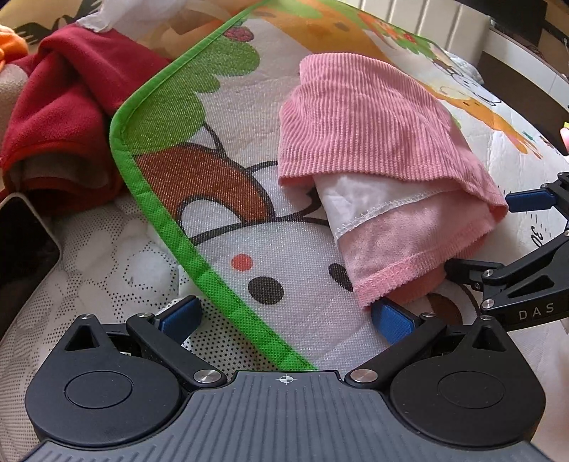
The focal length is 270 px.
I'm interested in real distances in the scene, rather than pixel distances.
Q1. If I drew a straight line from pixel column 81, row 100 to pixel column 69, row 283, how long would it be?
A1. A string stretched from pixel column 81, row 100 to pixel column 69, row 283 would measure 14.3 cm.

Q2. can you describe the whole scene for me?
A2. a pink ribbed piece of clothing lies bunched on a white mat with colourful cartoon prints and a green edge. there's a dark red cloth at the upper left, above a dark phone-like object at the left edge. the gripper's black jaws with blue pads show along the bottom, and part of another black gripper comes in from the right.

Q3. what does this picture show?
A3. a robot gripper's view of a folded pink garment on a colourful cartoon-print mat, with another black gripper reaching in from the right.

Q4. What's the camera's distance to pixel column 416, row 332?
A4. The range from the camera to pixel column 416, row 332 is 8.0 cm.

Q5. Please estimate how far the pink ribbed garment at pixel column 376, row 141 lies from the cartoon play mat at pixel column 227, row 220.
A5. Going straight from the pink ribbed garment at pixel column 376, row 141 to the cartoon play mat at pixel column 227, row 220 covers 10.0 cm.

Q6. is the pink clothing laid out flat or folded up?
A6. folded up and bunched

Q7. Pick the nearer of pixel column 262, row 341 and the pink ribbed garment at pixel column 376, row 141.
A7. Of pixel column 262, row 341 and the pink ribbed garment at pixel column 376, row 141, the shallower in depth is pixel column 262, row 341.

